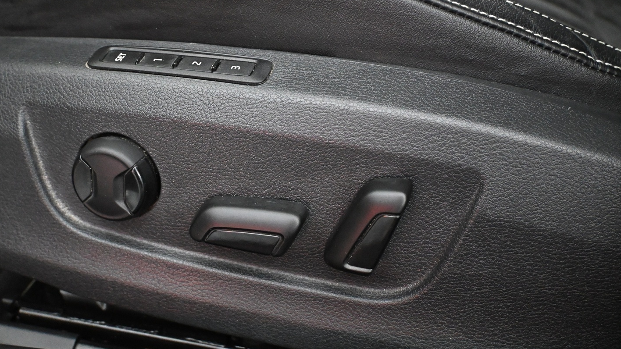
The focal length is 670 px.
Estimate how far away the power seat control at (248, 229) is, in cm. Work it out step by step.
Opposite edges: (195, 215), (298, 231)
Real size ≈ 4.9 cm
Size in the image = √((298 − 195)² + (231 − 215)²) = 104 px
Depth = focal length × real size / size in the image = 670 × 4.9 / 104 = 31.6 cm
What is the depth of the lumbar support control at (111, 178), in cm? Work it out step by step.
Opposite edges: (72, 178), (159, 178)
Real size ≈ 4.2 cm
Size in the image = 159 − 72 = 87 px
Depth = focal length × real size / size in the image = 670 × 4.2 / 87 = 32.3 cm
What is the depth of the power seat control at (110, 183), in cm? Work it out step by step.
Opposite edges: (72, 178), (159, 178)
Real size ≈ 4.2 cm
Size in the image = 159 − 72 = 87 px
Depth = focal length × real size / size in the image = 670 × 4.2 / 87 = 32.3 cm
